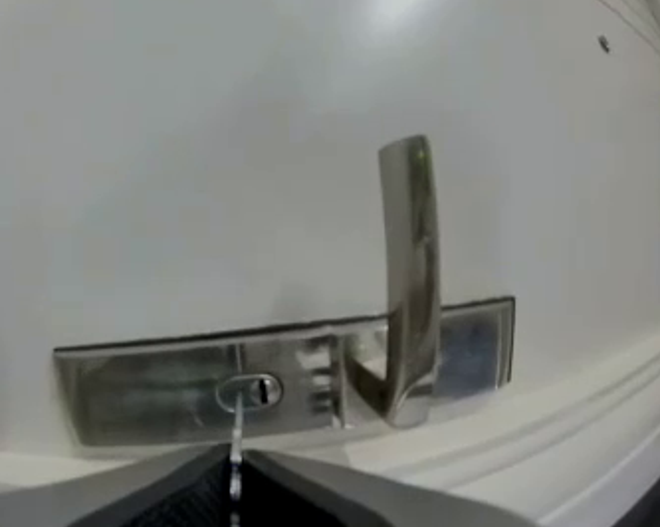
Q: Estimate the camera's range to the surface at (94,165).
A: 14.0 centimeters.
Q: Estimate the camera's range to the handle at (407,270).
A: 12.6 centimeters.
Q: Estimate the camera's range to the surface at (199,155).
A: 16.1 centimeters.
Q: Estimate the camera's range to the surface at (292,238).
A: 17.7 centimeters.
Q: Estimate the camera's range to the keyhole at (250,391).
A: 15.6 centimeters.
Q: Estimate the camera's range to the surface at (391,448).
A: 17.6 centimeters.
